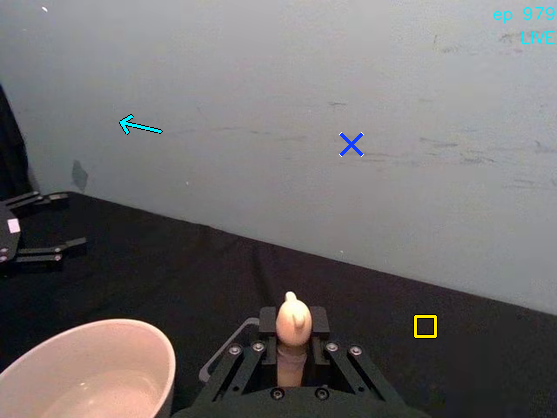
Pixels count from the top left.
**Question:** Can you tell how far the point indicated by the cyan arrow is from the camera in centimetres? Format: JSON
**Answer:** {"value_cm": 62.4}

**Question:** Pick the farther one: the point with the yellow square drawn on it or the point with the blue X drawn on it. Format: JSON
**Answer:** {"value": "point with the blue X drawn on it"}

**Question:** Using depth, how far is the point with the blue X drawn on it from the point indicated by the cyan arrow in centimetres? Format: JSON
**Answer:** {"value_cm": 43.2}

